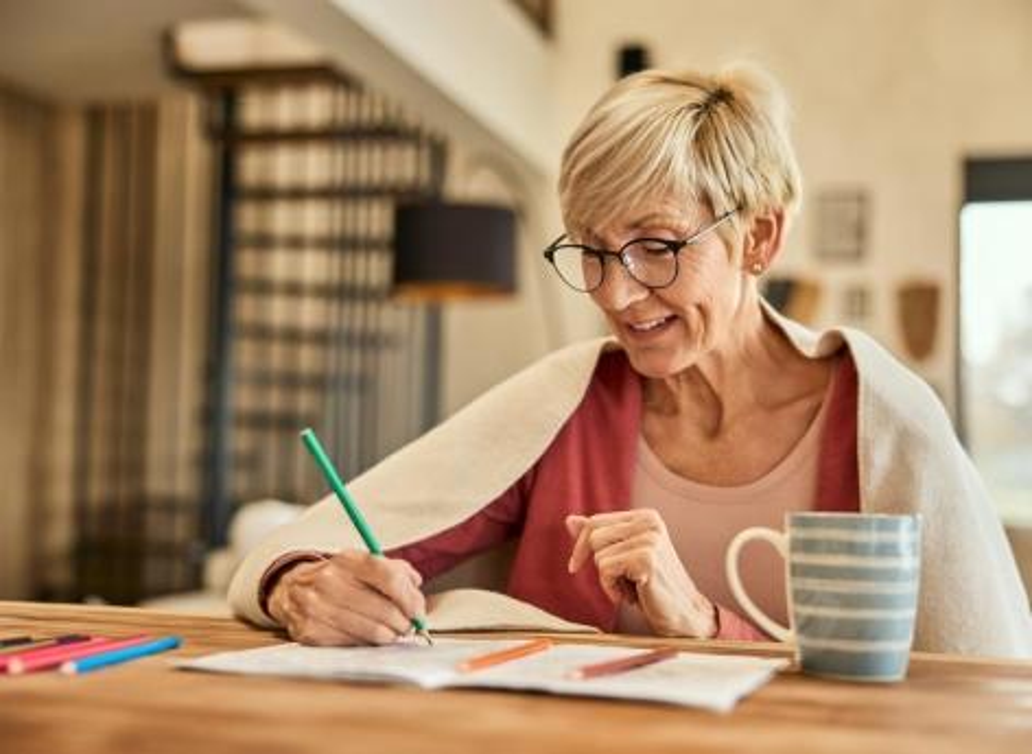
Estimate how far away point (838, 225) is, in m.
6.297
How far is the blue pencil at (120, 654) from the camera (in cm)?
96.9
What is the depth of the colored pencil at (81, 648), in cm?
96.3
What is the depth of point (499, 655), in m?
0.979
